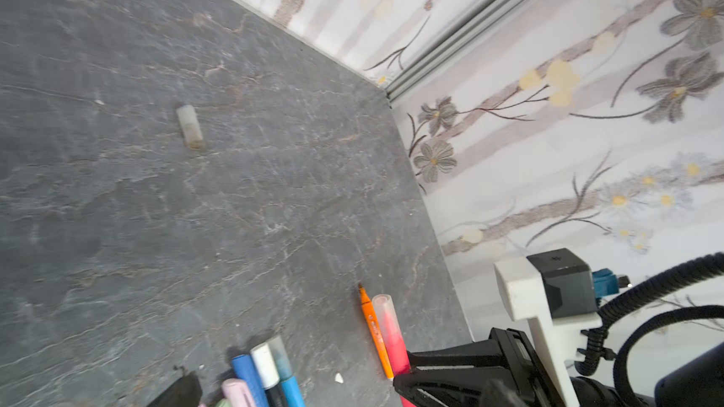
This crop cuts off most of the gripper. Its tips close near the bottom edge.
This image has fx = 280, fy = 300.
What lateral correction lines the TCP up with the loose pale cap?
A. right by 134 mm
B. left by 134 mm
Answer: B. left by 134 mm
how far is the loose pale cap in front of gripper along the direction its pointing
A. 210 mm
B. 117 mm
C. 65 mm
D. 36 mm
Answer: A. 210 mm
Vertical misalignment, gripper frame, to the loose pale cap: how much and which way?
A. up by 50 mm
B. down by 50 mm
Answer: A. up by 50 mm
